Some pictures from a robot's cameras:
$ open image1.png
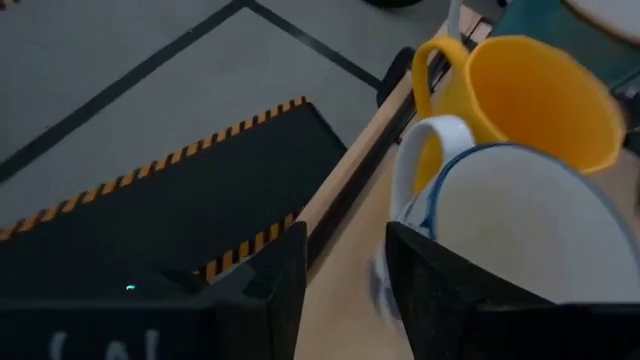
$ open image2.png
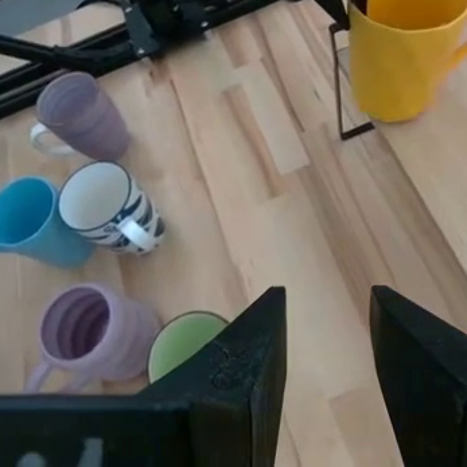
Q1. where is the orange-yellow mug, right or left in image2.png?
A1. right

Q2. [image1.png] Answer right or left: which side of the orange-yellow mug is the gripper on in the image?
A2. left

